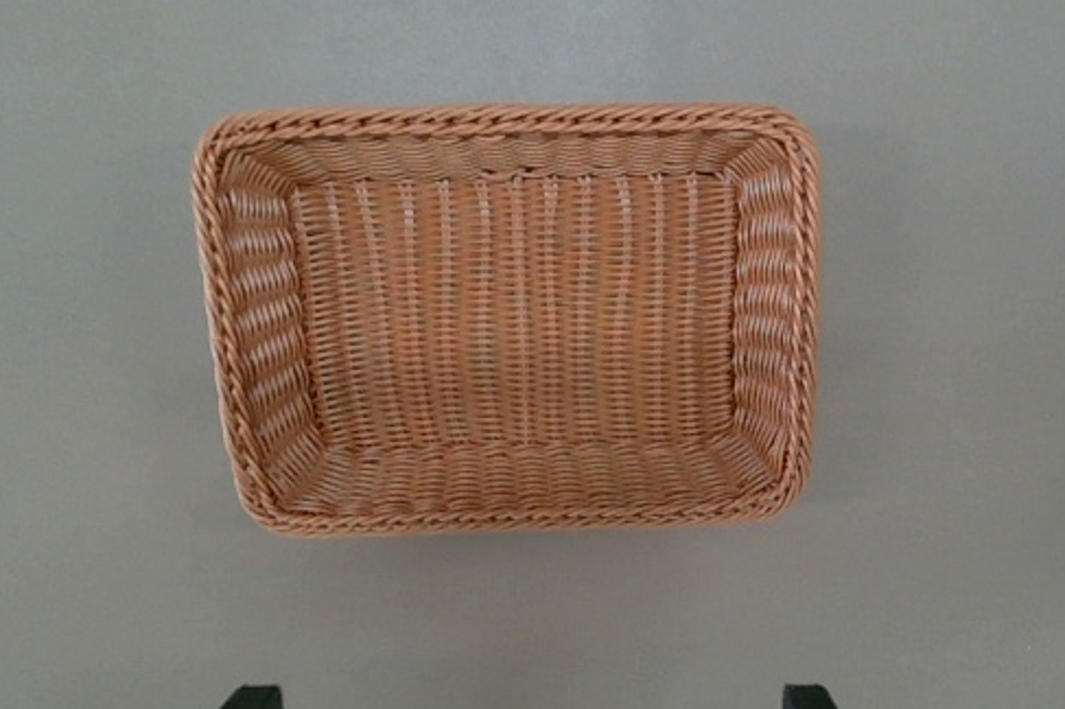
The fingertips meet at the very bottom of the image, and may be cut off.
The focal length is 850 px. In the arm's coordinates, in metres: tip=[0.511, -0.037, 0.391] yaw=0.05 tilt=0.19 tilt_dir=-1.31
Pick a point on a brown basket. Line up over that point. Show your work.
Brown basket: pixel (490, 314)
Where the gripper would land: (546, 315)
Gap right in the picture ≈ -0.035 m
Gap up in the picture ≈ 0.002 m
Picture right, in the arm's axes = (cos(yaw), sin(yaw)) = (cos(0.05), sin(0.05)) = (0.999, 0.050)
Picture up, in the arm's axes = (-sin(yaw), cos(yaw)) = (-0.050, 0.999)
Move = gap right × picture right + gap up × picture up = -0.035 × (0.999, 0.050) + 0.002 × (-0.050, 0.999) = (-0.035, 0.000) m
New position = tip + move = (0.511, -0.037) + (-0.035, 0.000) = (0.476, -0.037) m
Distance to move = √((-0.035)² + 0.000²) = 0.035 m
Lined up already (within 0.02 m)? 0.035 ≥ 0.02, so no
